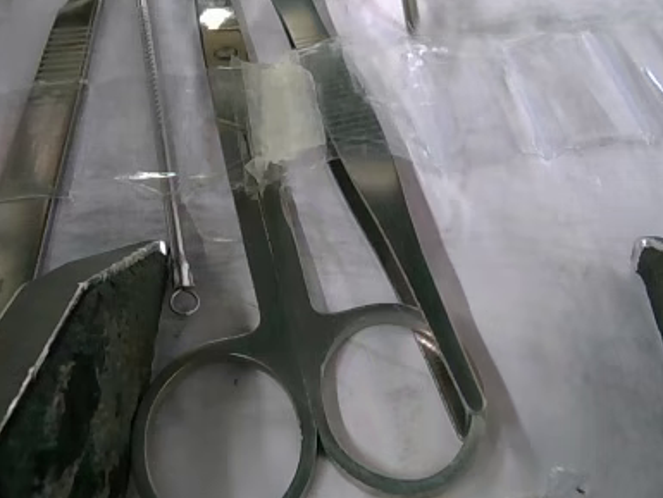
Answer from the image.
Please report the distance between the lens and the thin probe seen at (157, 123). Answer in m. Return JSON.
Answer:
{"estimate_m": 0.119}
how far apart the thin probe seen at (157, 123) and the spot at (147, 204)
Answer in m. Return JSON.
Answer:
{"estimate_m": 0.018}
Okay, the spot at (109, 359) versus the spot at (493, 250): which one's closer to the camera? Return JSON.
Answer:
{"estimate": "spot at (109, 359)"}
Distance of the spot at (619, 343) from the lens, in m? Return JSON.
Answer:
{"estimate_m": 0.095}
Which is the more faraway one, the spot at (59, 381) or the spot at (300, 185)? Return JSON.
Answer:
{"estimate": "spot at (300, 185)"}
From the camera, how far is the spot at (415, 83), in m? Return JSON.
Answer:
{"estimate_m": 0.124}
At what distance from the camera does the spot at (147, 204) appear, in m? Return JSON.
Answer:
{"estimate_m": 0.109}
